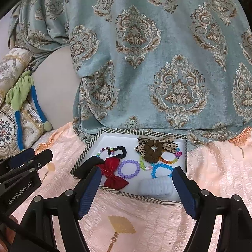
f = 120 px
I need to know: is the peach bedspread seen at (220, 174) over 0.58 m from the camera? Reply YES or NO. NO
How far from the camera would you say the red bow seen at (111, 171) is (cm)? Looks like 32.3 cm.
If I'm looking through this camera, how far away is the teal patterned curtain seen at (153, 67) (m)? It's 0.393 m away.
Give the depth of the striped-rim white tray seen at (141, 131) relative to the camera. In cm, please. It's roughly 42.0 cm from the lens.
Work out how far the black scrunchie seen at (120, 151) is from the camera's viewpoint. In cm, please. The camera is 40.6 cm from the black scrunchie seen at (120, 151).
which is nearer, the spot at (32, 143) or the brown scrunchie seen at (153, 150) The brown scrunchie seen at (153, 150), by the look of it.
